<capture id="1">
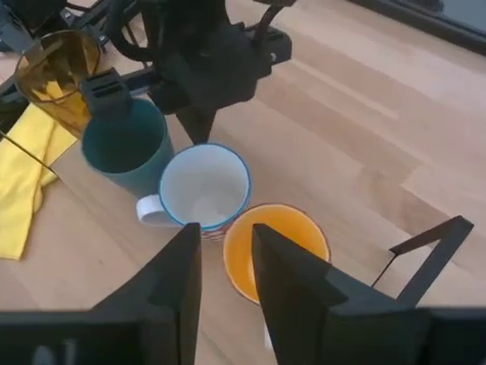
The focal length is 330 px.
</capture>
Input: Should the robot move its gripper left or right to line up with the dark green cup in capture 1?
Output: left
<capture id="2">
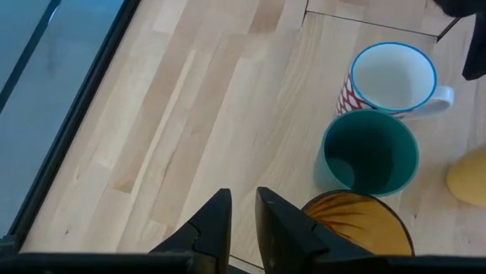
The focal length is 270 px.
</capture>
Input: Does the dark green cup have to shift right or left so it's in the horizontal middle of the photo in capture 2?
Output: left
